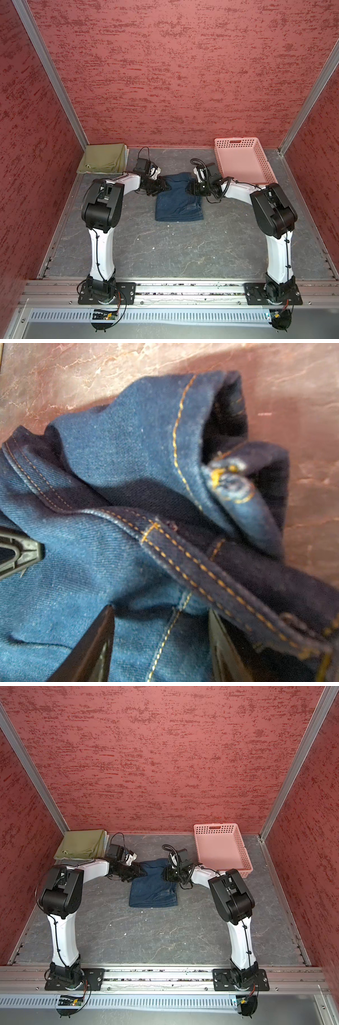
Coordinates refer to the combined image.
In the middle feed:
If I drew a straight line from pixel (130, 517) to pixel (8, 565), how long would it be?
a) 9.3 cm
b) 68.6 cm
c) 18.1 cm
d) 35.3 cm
a
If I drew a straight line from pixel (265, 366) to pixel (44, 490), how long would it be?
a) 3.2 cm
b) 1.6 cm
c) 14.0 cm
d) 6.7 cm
c
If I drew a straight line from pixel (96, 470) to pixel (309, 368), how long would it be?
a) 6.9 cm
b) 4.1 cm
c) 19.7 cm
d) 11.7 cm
d
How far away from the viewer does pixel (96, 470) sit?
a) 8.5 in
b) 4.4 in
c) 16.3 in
b
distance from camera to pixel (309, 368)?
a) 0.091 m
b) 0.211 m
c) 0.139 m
a
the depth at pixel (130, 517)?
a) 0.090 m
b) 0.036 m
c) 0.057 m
a
